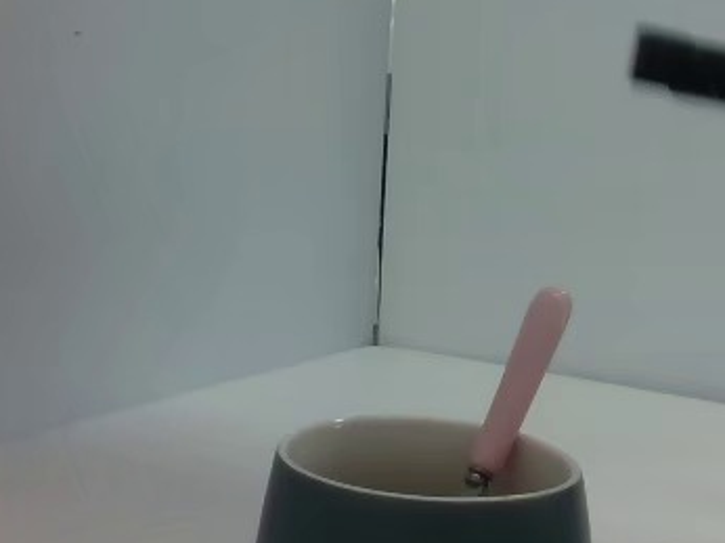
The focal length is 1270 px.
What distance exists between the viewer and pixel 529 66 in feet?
3.00

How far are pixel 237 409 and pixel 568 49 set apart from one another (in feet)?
1.16

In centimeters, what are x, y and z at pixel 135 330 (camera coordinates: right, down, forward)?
(-13.2, 3.4, 73.9)

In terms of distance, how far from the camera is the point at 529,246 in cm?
92.4

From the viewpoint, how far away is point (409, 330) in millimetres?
974

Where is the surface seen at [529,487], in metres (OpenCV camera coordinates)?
(0.044, 0.057, 0.343)

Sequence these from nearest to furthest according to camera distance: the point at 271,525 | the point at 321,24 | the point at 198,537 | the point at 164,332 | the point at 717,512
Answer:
1. the point at 271,525
2. the point at 198,537
3. the point at 717,512
4. the point at 164,332
5. the point at 321,24

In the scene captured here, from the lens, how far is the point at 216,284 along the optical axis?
0.80m

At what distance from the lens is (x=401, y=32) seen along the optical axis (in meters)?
0.96

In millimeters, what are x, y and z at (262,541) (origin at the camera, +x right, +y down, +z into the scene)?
(-25, 69, 328)

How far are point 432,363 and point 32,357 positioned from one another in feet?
1.11

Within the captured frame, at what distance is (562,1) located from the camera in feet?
2.94

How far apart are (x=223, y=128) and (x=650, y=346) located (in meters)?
0.33

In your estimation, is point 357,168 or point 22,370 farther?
point 357,168

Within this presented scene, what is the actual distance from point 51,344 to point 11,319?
3.4cm

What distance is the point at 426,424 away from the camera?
369mm

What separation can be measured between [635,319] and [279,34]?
0.31 meters

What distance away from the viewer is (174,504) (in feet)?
1.91

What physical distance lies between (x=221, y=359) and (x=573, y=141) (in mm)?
294

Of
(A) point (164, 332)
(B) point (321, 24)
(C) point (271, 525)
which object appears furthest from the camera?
(B) point (321, 24)

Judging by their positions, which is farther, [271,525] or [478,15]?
[478,15]

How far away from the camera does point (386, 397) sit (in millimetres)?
815

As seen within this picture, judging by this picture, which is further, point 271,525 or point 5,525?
point 5,525
